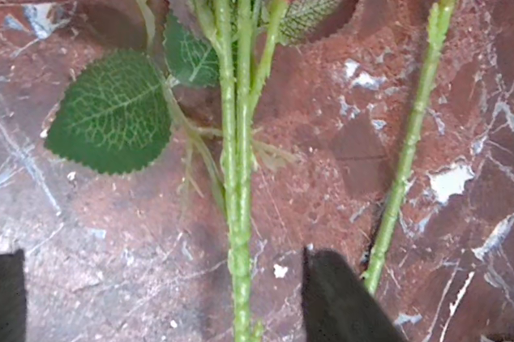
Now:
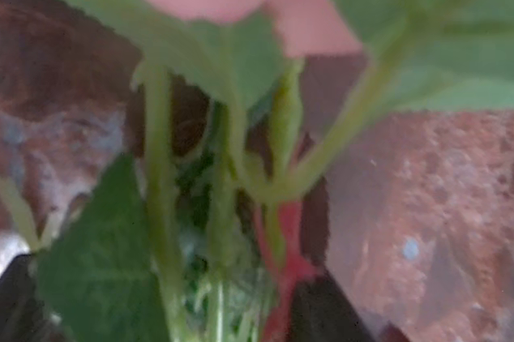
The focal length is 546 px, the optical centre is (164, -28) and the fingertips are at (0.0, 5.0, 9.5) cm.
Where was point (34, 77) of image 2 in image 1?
out of view
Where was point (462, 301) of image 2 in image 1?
[388, 20]
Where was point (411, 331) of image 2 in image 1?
[356, 39]
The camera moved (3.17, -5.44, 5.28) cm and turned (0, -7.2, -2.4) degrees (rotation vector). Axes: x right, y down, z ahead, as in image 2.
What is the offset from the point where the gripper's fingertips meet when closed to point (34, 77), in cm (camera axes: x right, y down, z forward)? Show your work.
Match in image 1: out of view, so can't triangulate
Estimated depth ≈ 10.2 cm
Right of the camera ≈ -2.4 cm
Down from the camera ≈ 1.8 cm
From the fingertips = (right, down, depth) − fingertips = (-2.4, 1.8, 10.2) − (0.0, 5.0, 9.5) = (-2.4, -3.2, 0.7) cm
Between the fingers? no
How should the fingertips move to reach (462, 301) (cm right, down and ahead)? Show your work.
Match in image 1: (388, 20)
Lens distortion: small
Corrected for the turn = (388, 20) rotated by (0, 7.2, 2.4) degrees = (471, 34)
Disparity in y = 34 − 301 = -267 px
Pixels from centre = 34 − (-28) = 62 px
Depth = (focal length × move down − pixels from centre × move ahead) ÷ disparity = (546 × (-5.44) − 62 × 5.28) ÷ (-267) = (-2970.24 − 327.36) ÷ (-267) = -3297.6 ÷ (-267) = 12.4 cm
Right of the camera ≈ 6.8 cm
Down from the camera ≈ 7.0 cm
From the fingertips = (right, down, depth) − fingertips = (6.8, 7.0, 12.4) − (0.0, 5.0, 9.5) = (6.8, 2.0, 2.9) cm
Between the fingers? no
